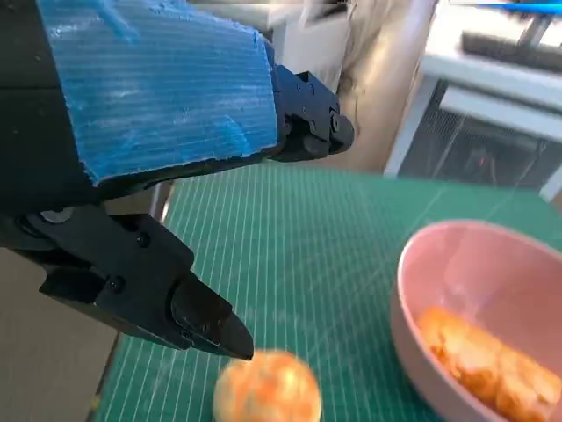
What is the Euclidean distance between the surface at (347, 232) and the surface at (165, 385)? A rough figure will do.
25 centimeters.
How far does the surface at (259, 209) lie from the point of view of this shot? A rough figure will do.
43 centimeters.
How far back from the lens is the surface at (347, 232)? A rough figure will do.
42 centimeters.
